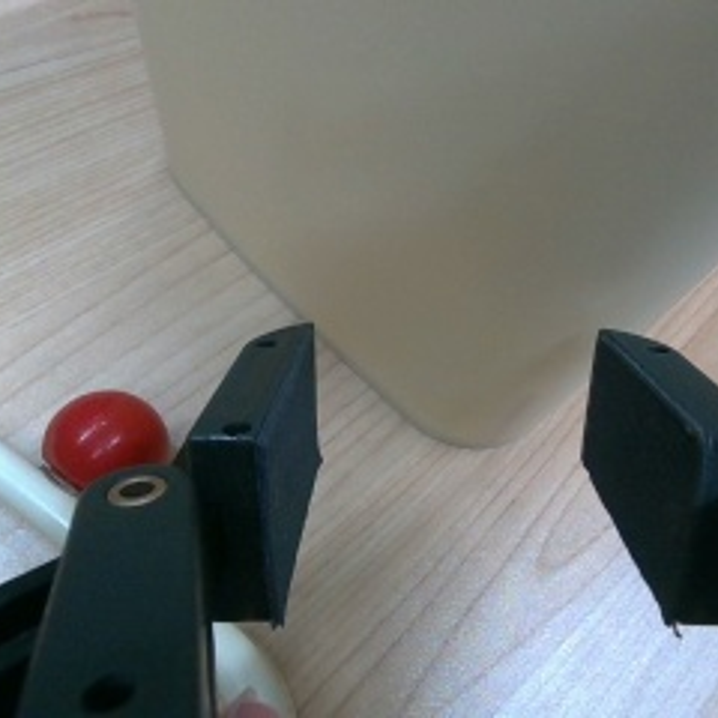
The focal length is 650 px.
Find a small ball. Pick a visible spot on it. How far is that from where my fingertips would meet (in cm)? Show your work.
Where the fingertips would meet: at (450, 402), depth: about 11.4 cm
Small ball: at (109, 435), depth: about 13.2 cm
Forward = object depth - fingertip depth = 13.2 - 11.4 = 1.8 cm
Right of the fingertips: about -6.8 cm
Down from the fingertips: about 0.8 cm
Distance = sqrt(forward^2 + right^2 + down^2) = sqrt(1.8^2 + (-6.8)^2 + 0.8^2) = 7.1 cm
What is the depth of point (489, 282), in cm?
11.6
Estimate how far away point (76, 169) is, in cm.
18.7
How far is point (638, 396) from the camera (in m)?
0.09
